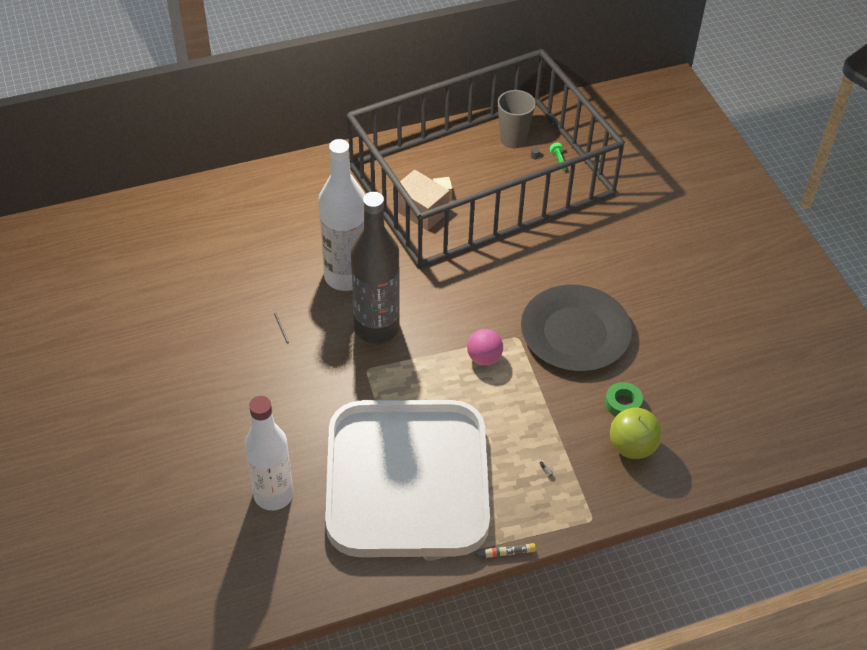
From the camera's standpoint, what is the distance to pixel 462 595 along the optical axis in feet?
8.654

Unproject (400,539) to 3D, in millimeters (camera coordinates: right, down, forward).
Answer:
(-49, 316, 1909)

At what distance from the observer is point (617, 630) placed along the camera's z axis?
2594 millimetres

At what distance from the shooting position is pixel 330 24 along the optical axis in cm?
379.0

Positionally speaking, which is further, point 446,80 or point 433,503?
point 446,80

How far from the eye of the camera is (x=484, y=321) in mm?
2178

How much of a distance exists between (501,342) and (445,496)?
0.926 ft

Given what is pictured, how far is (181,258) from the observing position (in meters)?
2.255

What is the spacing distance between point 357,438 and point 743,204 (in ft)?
2.820

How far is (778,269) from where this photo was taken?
226.2 cm

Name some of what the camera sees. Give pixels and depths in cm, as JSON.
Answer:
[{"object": "cup", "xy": [515, 117], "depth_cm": 237.0}, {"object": "bottle", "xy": [268, 458], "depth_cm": 183.2}]

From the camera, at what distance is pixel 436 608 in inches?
103.09

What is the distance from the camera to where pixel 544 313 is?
2.179 m

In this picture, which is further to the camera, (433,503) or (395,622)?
(395,622)

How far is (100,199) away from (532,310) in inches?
32.01

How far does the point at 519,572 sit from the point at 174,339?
0.693 meters

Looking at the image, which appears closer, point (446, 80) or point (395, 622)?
point (446, 80)

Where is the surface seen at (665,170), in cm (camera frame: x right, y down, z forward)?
(43.2, -28.9, 241.4)
